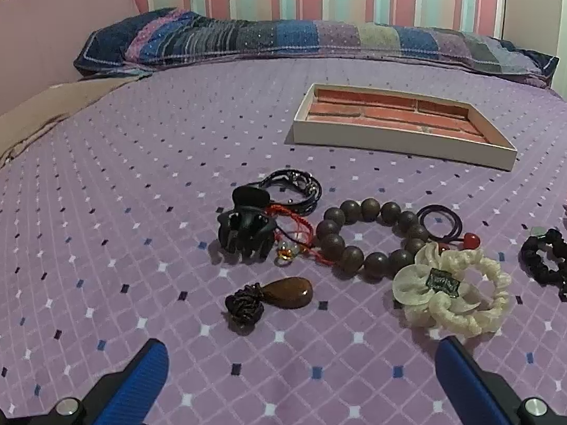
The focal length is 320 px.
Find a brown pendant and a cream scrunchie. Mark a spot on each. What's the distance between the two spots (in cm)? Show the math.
Brown pendant: pixel (288, 293), depth ≈ 22.6 cm
Cream scrunchie: pixel (425, 305), depth ≈ 20.3 cm
Offset in the image plane ≈ 9.2 cm
Depth offset = 22.6 - 20.3 = 2.3 cm
Distance = sqrt(offset in the image plane^2 + depth offset^2) = sqrt(9.2^2 + 2.3^2) = 9.5 cm
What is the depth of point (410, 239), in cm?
25.5
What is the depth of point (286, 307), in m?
0.225
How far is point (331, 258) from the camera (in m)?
0.249
